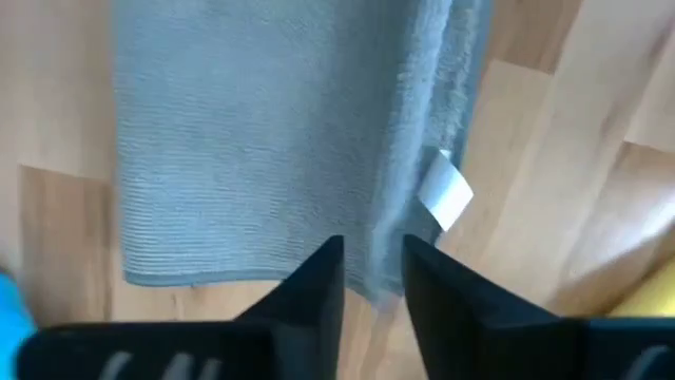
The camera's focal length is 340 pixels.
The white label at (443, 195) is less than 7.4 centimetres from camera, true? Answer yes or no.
No

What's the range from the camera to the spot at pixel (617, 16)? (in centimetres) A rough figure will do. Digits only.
14

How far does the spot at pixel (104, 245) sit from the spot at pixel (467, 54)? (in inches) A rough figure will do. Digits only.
7

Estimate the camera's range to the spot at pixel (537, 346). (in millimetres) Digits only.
43

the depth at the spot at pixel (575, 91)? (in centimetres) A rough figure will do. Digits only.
15

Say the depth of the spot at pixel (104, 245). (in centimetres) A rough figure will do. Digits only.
16

